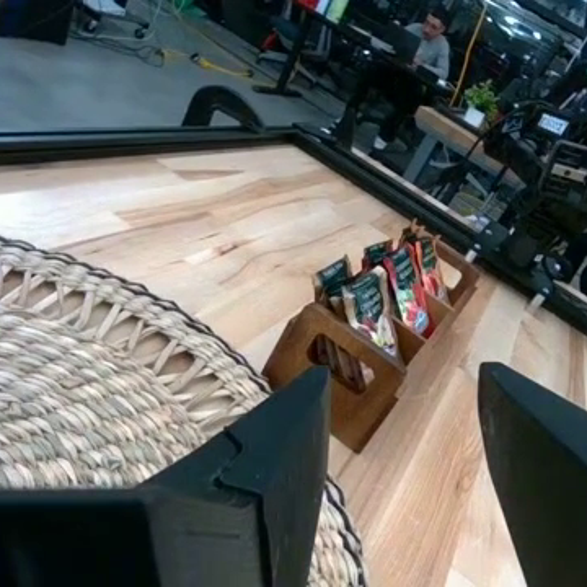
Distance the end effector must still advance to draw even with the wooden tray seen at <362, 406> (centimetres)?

Approximately 17.2 centimetres

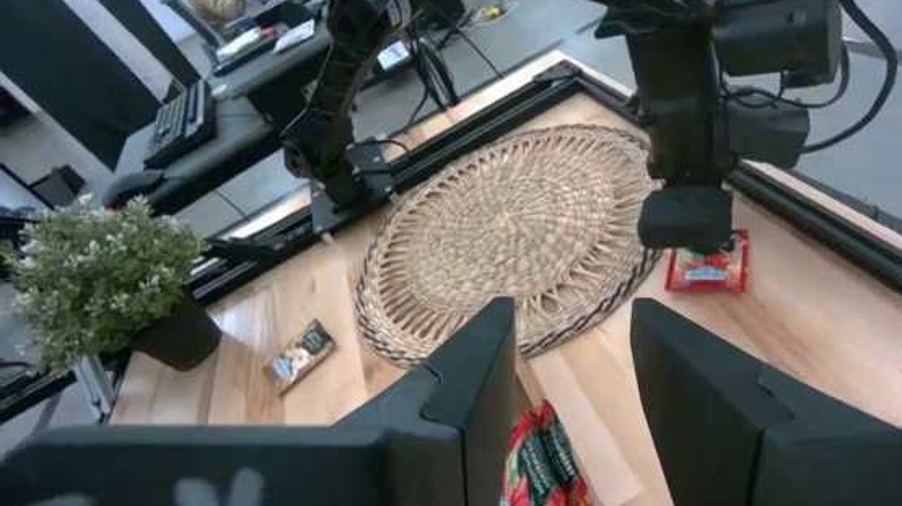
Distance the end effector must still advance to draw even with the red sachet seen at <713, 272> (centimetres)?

Approximately 29.7 centimetres

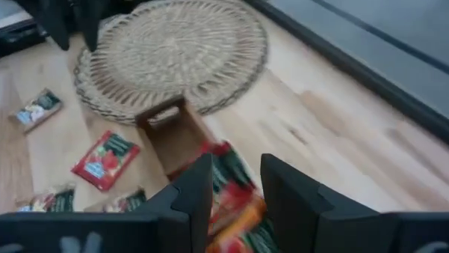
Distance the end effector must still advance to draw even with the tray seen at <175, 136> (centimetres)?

Approximately 21.8 centimetres

